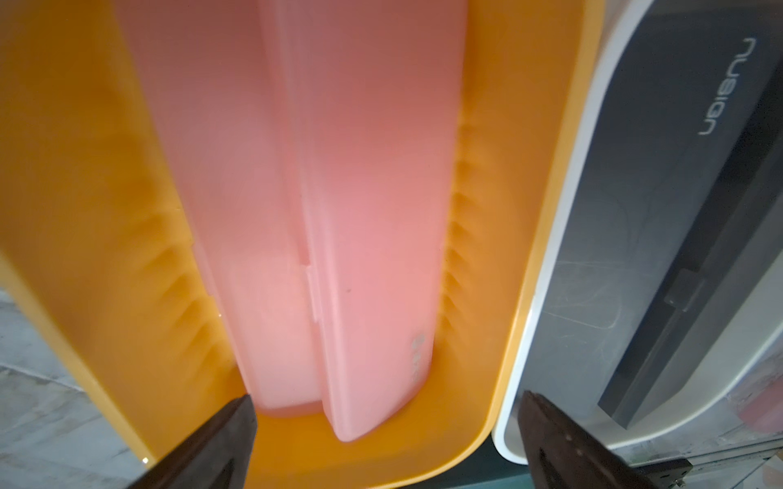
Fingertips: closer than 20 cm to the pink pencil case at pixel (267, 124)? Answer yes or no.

yes

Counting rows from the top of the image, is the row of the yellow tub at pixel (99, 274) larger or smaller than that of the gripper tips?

smaller

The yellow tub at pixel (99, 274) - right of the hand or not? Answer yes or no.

no

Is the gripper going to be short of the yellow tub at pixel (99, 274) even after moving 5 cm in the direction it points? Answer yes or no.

no

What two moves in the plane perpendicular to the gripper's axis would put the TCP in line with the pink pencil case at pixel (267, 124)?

left 4.4 cm and up 8.2 cm

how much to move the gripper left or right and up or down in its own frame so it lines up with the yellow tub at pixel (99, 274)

left 10.6 cm and up 3.7 cm

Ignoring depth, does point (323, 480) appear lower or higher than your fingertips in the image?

lower

